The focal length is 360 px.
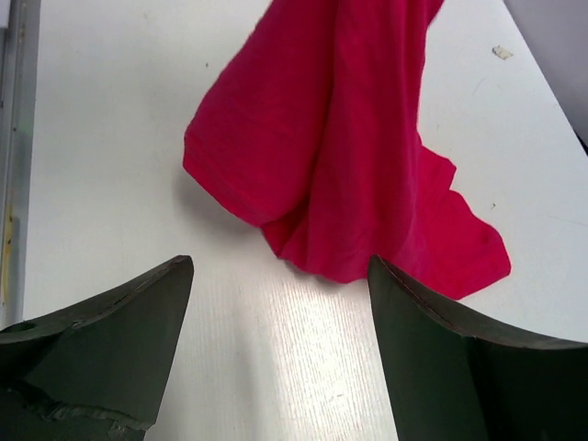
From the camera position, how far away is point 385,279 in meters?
0.125

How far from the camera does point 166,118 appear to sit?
0.438m

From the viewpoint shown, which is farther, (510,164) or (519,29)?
(519,29)

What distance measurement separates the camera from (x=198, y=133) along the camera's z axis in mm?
297

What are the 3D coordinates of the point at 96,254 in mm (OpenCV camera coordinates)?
(-206, 29, 371)

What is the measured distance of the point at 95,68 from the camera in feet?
1.487

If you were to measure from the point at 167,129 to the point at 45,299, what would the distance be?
22.6 centimetres

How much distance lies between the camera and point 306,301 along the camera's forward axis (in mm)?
376

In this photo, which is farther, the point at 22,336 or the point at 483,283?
the point at 483,283

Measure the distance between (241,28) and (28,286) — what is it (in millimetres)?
415

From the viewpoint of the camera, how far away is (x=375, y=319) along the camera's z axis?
0.139 meters

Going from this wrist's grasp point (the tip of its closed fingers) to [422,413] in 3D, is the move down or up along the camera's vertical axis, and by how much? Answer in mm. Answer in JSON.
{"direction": "down", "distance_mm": 30}

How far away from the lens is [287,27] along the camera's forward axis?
22.6 centimetres

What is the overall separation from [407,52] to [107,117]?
1.186 ft

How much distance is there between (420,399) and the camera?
9.1cm

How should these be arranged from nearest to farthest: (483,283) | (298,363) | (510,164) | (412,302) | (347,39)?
(412,302)
(347,39)
(298,363)
(483,283)
(510,164)

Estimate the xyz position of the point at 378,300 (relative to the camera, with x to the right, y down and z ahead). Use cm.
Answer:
(3.2, 2.8, 13.4)

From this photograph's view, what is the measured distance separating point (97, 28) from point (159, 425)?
491 millimetres

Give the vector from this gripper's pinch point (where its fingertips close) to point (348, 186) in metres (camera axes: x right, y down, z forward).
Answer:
(0.048, -0.047, 0.128)

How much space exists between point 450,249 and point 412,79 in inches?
8.98

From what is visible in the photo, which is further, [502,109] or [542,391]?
[502,109]

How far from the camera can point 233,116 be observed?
273 millimetres

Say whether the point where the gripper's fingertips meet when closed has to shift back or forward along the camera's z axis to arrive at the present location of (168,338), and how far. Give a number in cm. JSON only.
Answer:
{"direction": "back", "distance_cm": 2.6}

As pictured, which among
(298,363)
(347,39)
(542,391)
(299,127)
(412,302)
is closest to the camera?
(542,391)

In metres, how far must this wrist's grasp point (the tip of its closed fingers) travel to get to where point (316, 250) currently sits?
0.187

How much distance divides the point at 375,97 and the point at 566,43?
0.479m

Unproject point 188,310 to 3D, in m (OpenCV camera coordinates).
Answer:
(-0.106, 0.085, 0.360)
